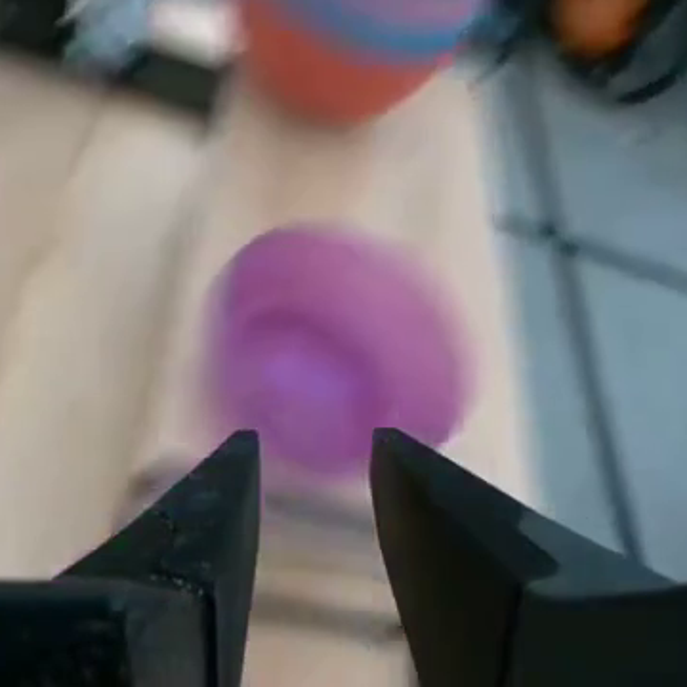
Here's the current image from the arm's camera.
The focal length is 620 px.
Question: Question for the scene: gripper goes 30cm ahead in its facing direction — is the purple bowl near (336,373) still beyond it?
Answer: no

Question: Sighting down the gripper, is the purple bowl within 2.9cm of that line?
Answer: no

